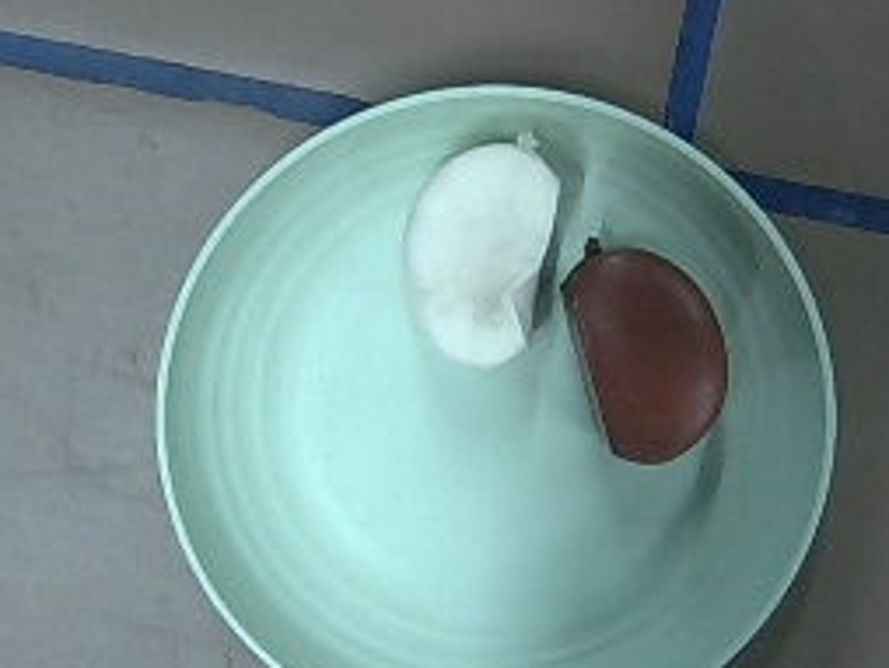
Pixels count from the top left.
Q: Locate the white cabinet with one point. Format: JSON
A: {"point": null}
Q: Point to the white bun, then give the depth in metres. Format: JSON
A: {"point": [484, 253], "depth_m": 0.458}
